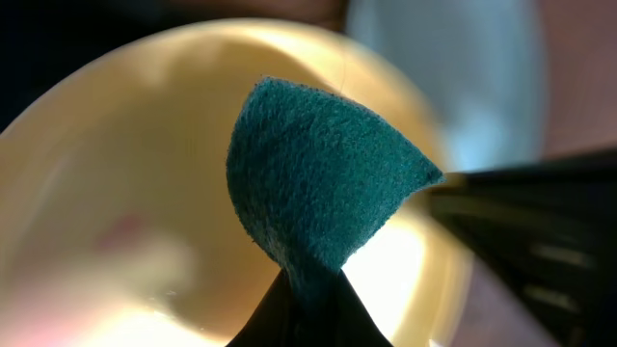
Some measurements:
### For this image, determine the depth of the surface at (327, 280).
8 cm

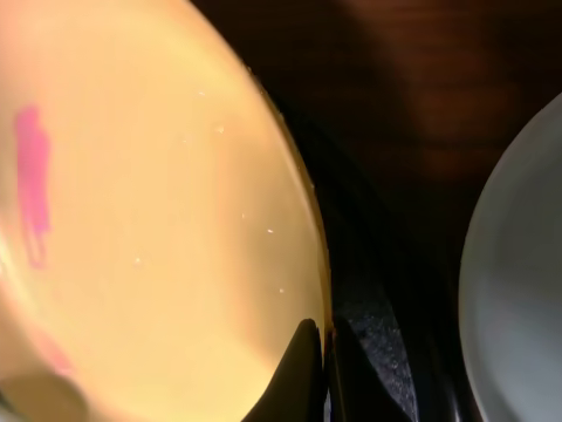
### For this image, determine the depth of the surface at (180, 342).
14 cm

